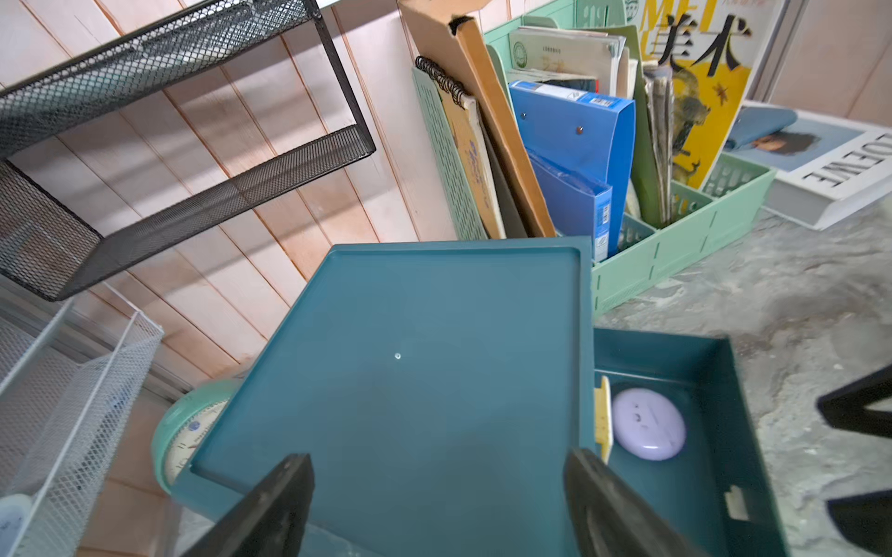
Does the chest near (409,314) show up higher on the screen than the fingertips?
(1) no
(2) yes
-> 2
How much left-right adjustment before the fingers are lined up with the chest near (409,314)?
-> left: 0.7 inches
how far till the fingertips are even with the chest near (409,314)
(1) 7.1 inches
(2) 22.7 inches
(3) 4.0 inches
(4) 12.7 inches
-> 3
